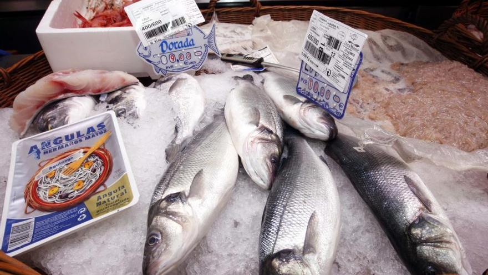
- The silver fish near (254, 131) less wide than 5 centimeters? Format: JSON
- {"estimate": false}
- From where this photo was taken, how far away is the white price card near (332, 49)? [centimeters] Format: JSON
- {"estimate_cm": 51.3}
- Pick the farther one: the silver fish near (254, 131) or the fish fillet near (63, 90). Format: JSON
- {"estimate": "fish fillet"}
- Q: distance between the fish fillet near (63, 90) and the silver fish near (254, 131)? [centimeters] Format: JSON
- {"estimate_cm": 35.3}
